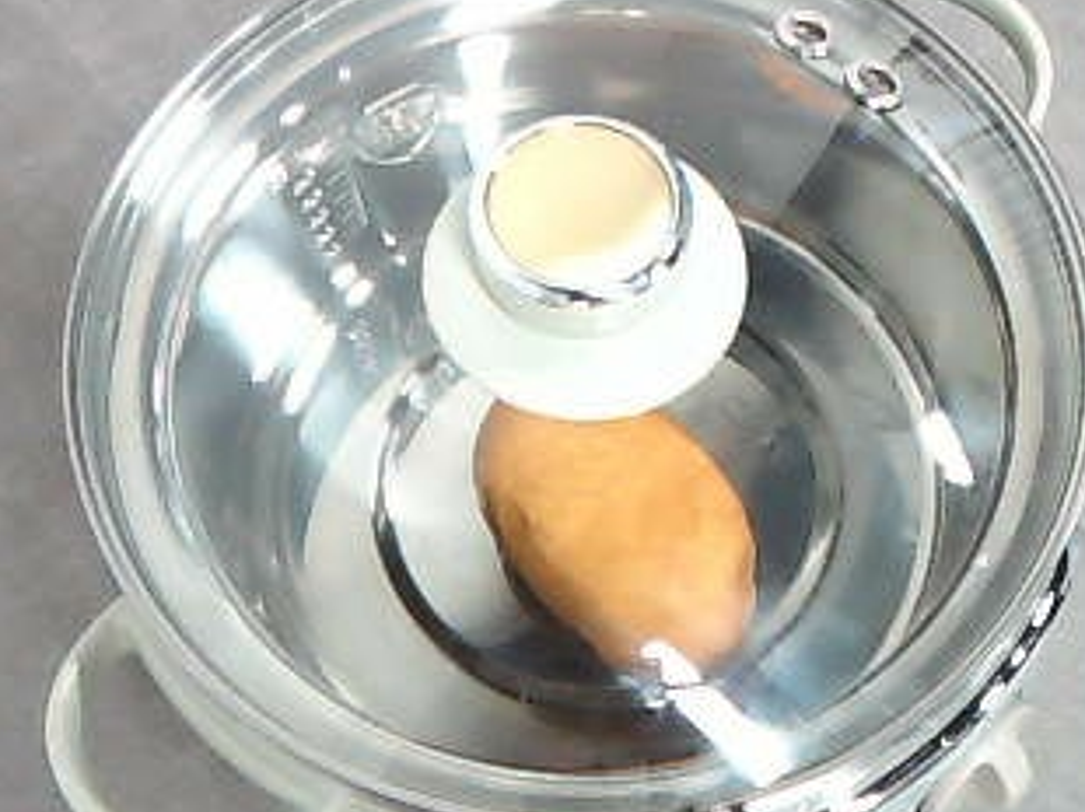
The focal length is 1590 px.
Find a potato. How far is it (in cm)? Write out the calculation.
Location: (614, 537)
Opposite edges: (495, 537), (754, 537)
Apparent span = 754 - 495 = 259 px
Actual span ~ 6.8 cm
Depth = focal length * actual span / apparent span = 1590 * 6.8 / 259 = 41.7 cm
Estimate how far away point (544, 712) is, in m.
0.443
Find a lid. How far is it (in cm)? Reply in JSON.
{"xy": [579, 358], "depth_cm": 33.2}
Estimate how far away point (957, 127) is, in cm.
40.5
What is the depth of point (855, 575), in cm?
46.2
